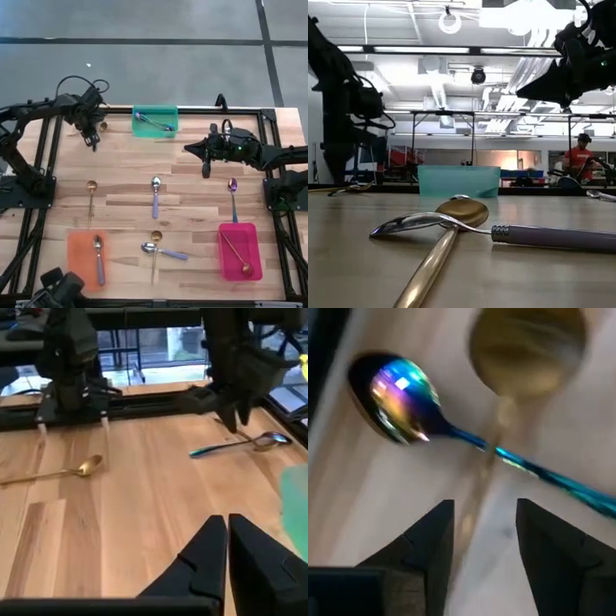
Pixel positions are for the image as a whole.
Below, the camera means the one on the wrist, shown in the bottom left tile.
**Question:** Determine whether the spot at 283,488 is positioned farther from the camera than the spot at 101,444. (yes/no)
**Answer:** no

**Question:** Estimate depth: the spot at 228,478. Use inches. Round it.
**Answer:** 18 inches

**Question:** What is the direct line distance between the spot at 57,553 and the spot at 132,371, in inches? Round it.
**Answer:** 135 inches

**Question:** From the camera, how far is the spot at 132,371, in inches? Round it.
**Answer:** 143 inches

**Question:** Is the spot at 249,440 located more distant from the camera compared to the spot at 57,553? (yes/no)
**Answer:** yes

